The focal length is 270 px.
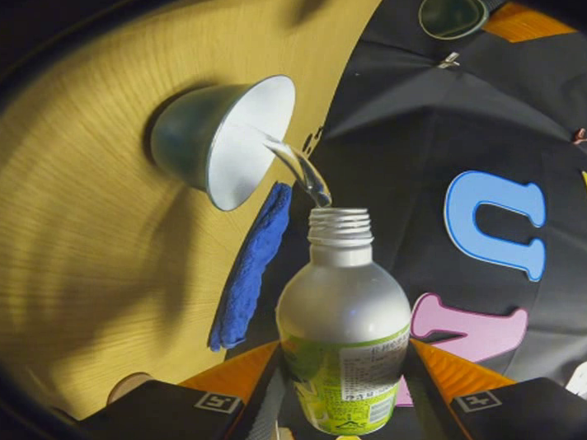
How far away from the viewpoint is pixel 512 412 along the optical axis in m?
0.034

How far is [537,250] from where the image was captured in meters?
0.384

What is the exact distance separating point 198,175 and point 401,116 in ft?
1.623

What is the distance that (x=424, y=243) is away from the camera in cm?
45.7

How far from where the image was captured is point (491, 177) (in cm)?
40.9

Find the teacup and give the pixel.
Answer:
[220,140]

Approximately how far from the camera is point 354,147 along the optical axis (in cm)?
49.5

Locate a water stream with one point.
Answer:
(302, 172)

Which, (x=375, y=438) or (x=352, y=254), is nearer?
(x=352, y=254)

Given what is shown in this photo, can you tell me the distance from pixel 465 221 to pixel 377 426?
465mm

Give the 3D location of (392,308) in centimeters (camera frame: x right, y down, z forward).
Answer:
(3.7, 3.8, 8.9)

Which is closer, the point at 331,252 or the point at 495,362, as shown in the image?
the point at 331,252

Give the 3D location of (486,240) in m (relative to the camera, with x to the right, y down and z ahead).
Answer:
(0.382, 0.038, 0.418)

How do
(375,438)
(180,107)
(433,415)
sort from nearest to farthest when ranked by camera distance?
(433,415)
(180,107)
(375,438)

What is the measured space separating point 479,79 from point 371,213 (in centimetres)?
44.7

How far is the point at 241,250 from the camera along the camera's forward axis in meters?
0.407

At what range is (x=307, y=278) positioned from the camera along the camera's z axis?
0.102 metres

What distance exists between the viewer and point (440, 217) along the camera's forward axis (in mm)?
446

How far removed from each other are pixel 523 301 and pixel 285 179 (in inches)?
24.55

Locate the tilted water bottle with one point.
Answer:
(344, 329)
